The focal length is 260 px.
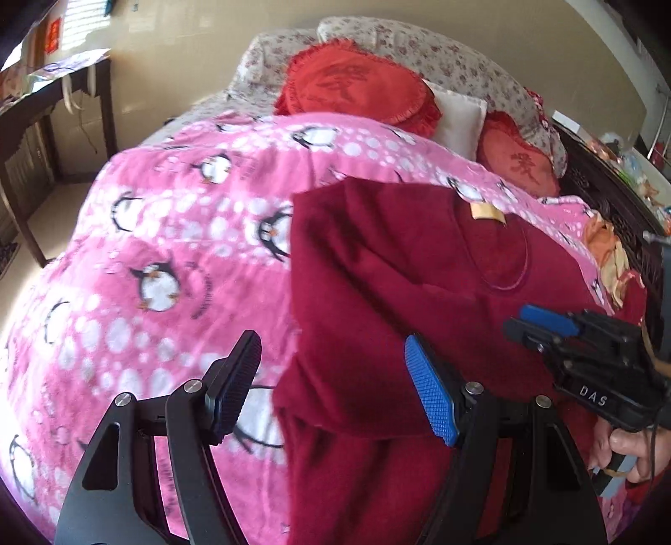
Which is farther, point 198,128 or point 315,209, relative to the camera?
point 198,128

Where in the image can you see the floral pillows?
(440,58)

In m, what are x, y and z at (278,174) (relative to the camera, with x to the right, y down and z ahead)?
(-0.050, -0.094, 0.228)

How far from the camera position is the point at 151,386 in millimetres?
125

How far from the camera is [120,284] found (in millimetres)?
148

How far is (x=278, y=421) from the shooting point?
0.140 meters

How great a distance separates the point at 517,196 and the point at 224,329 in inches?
17.48

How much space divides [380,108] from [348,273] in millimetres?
525

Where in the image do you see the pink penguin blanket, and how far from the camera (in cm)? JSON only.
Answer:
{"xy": [167, 234], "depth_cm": 19.2}

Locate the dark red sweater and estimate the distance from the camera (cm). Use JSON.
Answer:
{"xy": [398, 272], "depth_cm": 17.8}

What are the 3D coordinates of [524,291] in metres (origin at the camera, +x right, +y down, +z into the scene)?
(0.196, 0.018, 0.209)

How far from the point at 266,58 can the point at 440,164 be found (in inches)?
26.95

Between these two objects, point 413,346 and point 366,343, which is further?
point 366,343

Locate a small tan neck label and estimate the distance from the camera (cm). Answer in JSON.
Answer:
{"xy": [486, 211], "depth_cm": 23.3}

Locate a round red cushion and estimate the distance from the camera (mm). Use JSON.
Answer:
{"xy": [356, 90], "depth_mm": 508}

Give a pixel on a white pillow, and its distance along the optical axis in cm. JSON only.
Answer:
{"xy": [457, 115], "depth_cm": 58.2}

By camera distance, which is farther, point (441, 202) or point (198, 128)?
point (198, 128)

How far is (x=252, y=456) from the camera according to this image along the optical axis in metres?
0.123

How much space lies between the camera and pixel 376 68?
49.7cm

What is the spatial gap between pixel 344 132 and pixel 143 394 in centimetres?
31.7

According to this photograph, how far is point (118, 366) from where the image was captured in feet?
0.394

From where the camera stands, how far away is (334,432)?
132 millimetres

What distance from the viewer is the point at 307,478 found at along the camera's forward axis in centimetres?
11.4
